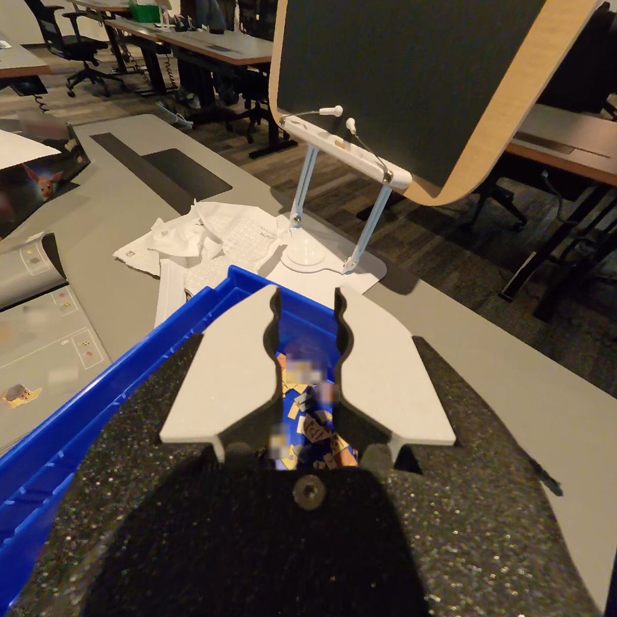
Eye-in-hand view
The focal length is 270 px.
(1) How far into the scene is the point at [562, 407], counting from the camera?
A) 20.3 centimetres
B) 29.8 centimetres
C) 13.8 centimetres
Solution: B
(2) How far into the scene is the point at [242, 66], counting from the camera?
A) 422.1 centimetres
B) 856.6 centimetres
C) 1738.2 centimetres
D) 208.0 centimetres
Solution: D
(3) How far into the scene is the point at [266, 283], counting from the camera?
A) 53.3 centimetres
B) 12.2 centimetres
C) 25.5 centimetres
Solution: C
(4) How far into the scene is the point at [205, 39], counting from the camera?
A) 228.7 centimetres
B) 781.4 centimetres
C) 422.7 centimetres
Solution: A
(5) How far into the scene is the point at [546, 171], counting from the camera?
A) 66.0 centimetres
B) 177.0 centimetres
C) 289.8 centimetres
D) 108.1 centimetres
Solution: D
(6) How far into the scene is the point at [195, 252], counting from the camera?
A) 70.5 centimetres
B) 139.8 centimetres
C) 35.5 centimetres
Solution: C
